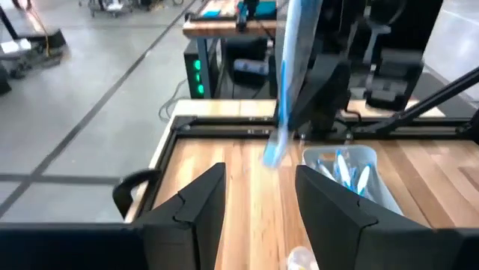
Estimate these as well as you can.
<question>Which direction and how far sideways to align the fingertips with the handle seen at (148, 175)?</question>
<answer>19.5cm to the left</answer>
<question>What's the remaining forward stroke to the handle seen at (148, 175)?</question>
<answer>roughly 32.8cm</answer>
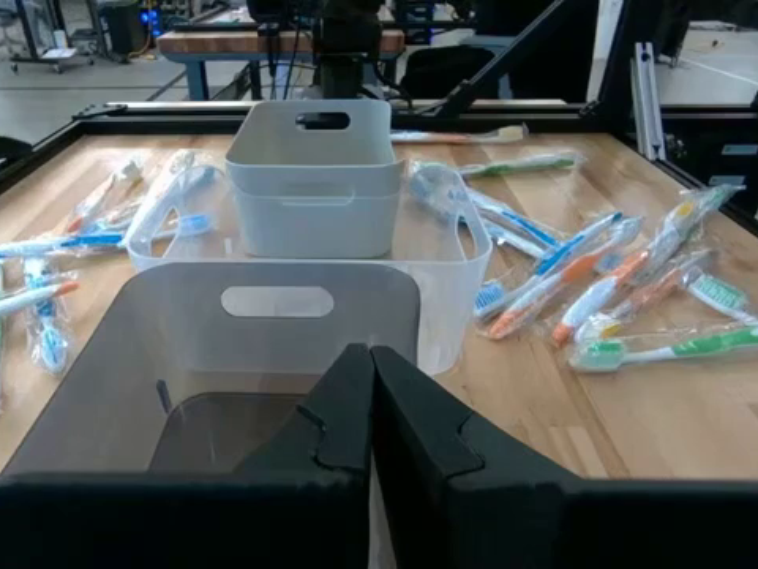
<question>Which direction and how far sideways to align the fingertips with the toothbrush seen at (599, 356)?</question>
<answer>15.9cm to the right</answer>
<question>What's the remaining forward stroke to the toothbrush seen at (599, 356)?</question>
<answer>roughly 18.6cm</answer>
